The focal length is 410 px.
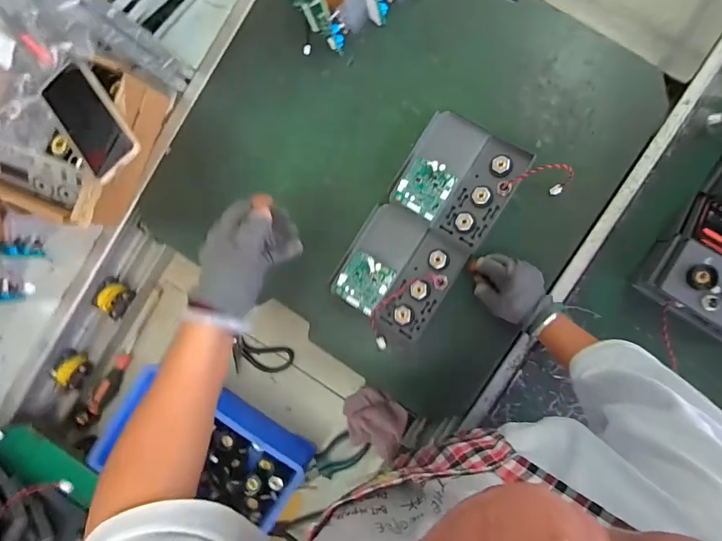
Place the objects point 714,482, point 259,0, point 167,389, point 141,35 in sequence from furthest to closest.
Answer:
point 259,0
point 141,35
point 167,389
point 714,482

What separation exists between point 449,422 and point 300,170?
17.74 inches

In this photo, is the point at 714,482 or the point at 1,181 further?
the point at 1,181

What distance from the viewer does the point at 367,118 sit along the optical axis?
602 mm

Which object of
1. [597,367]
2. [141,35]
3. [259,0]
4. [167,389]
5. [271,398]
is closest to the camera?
[167,389]

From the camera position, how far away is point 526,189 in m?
0.566

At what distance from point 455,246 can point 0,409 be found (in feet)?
2.479

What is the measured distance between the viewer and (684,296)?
454mm

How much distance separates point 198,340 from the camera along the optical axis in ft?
1.228

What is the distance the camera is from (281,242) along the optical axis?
1.519ft

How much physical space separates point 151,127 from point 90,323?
34.5 centimetres

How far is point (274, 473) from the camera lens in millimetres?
702

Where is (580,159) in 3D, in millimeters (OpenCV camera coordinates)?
(310, -155, 552)

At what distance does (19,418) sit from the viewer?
2.365ft

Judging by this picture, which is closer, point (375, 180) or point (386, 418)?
point (375, 180)

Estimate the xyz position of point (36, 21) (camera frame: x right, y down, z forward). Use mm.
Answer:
(-406, -315, 562)

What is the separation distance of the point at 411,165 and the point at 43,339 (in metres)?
0.646

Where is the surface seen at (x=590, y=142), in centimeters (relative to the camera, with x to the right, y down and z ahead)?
(32.3, -18.0, 55.0)

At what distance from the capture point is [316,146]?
608 millimetres

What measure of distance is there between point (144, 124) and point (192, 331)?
414 millimetres

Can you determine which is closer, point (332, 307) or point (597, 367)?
point (597, 367)

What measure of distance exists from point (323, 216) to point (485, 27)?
36.2 cm

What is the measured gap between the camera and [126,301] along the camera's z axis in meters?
0.719
